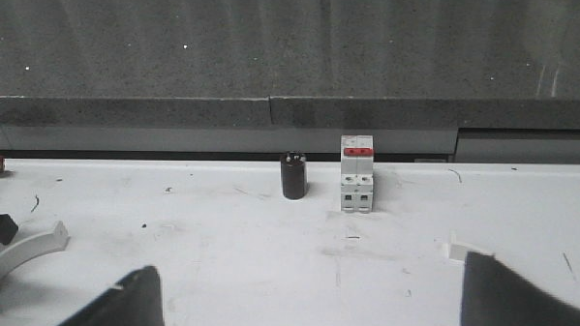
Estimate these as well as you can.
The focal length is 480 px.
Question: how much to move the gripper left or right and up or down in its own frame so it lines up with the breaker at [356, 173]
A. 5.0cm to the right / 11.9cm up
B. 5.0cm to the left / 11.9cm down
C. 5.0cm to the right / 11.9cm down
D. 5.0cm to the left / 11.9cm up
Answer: C

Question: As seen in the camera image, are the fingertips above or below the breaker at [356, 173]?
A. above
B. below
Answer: B

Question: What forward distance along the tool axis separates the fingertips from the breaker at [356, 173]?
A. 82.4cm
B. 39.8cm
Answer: B

